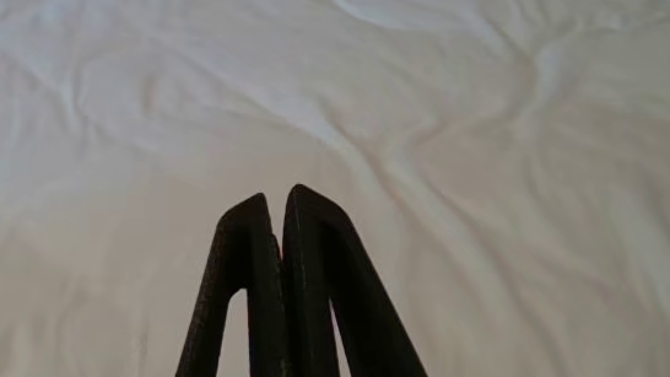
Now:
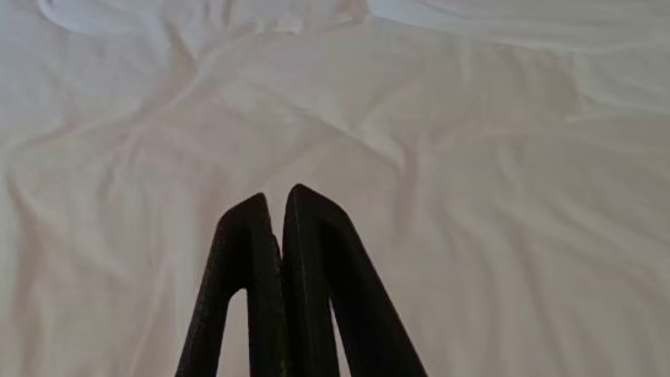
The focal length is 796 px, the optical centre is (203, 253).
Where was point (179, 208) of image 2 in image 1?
[619, 207]
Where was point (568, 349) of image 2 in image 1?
out of view
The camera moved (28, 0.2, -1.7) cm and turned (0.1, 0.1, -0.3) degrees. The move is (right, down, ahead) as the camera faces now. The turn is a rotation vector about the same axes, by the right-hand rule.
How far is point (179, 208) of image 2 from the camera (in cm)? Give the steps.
In image 1: (619, 207)
Lens distortion: small
Without the rotation = (619, 207) rotated by (-0.1, -0.1, 0.3) degrees = (617, 211)
Disparity in x = 617 - 179 = 438 px
Pixels from centre = 617 - 203 = 414 px
Depth = (focal length × move right - pixels from centre × move ahead) / disparity = (796 × 28 - 414 × (-1.7)) / 438 = (22288 - (-703.8)) / 438 = 22991.8 / 438 = 52.5 cm
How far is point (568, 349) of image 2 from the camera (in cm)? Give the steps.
In image 1: out of view, so can't triangulate
Estimated depth ≈ 42.6 cm
